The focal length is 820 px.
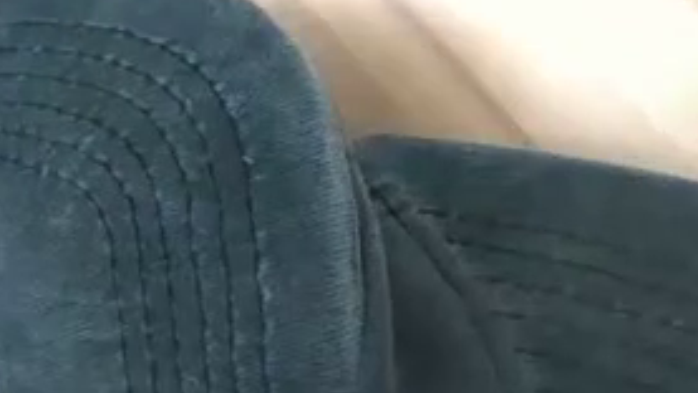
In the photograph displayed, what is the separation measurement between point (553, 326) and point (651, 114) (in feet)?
0.150

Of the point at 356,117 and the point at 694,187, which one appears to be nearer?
the point at 694,187

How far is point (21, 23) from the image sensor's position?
147mm

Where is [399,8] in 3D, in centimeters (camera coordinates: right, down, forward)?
(1.0, -4.0, 18.2)

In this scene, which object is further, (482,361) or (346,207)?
(482,361)

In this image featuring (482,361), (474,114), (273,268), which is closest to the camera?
(273,268)

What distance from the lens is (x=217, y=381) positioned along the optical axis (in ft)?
0.443

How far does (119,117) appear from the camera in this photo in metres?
0.141

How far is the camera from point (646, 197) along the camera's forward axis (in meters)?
0.158

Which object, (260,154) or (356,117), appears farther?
(356,117)

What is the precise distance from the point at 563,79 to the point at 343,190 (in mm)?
61

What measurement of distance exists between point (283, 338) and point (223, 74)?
1.79 inches

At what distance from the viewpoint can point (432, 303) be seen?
0.156m

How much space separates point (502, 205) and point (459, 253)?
0.013 metres

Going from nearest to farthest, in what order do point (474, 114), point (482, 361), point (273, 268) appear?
point (273, 268) < point (482, 361) < point (474, 114)

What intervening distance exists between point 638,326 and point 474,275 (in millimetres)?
31

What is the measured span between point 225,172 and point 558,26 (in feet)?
0.250

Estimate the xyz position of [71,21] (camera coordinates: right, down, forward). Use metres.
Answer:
(-0.049, -0.031, 0.145)

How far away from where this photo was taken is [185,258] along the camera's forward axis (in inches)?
5.40

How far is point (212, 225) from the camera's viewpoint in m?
0.137

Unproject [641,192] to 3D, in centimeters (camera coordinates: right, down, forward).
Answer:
(5.4, 0.0, 15.8)

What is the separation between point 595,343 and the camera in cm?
15.5

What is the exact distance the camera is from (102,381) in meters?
0.140
